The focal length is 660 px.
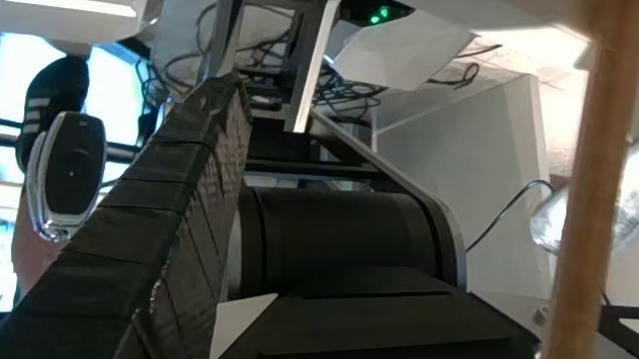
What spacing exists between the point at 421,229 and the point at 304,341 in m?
0.142

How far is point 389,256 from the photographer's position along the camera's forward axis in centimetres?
45.5

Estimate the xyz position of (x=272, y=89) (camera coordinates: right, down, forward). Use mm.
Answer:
(-52, -106, 780)

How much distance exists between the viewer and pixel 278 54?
78.7 cm

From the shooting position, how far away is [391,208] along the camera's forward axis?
0.482 metres

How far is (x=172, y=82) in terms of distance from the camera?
1.509 metres

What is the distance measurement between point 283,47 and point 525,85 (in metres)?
0.900

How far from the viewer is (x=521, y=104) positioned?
4.937 ft

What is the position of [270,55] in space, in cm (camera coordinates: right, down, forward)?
(-5.5, -14.7, 78.6)

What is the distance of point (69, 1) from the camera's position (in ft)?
2.456

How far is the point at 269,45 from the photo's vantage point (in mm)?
758

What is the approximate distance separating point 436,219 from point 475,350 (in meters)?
0.117

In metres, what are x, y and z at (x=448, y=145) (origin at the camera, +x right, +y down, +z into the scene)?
(0.324, -0.087, 1.639)

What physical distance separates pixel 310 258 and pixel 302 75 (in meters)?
0.362

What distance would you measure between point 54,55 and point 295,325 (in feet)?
4.170

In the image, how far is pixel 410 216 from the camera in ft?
1.581

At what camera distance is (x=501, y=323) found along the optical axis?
0.415 meters

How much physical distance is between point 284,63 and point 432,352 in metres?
0.468
